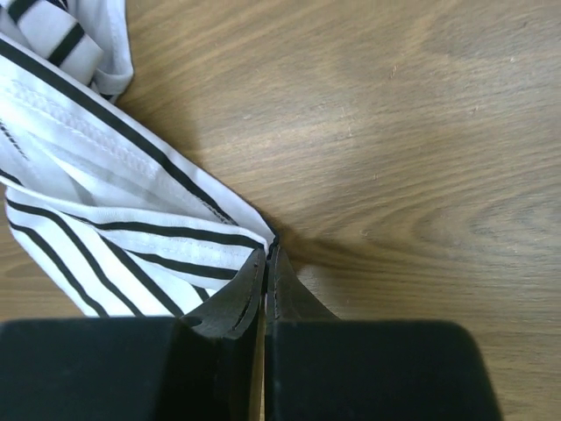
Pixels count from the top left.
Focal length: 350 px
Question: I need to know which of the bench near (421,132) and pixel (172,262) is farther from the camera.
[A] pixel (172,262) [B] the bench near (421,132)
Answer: A

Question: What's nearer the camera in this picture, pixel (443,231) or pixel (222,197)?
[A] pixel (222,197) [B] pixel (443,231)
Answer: B

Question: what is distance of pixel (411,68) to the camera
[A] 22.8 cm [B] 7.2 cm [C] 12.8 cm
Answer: C

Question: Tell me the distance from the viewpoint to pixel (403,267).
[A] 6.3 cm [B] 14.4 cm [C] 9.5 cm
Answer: B

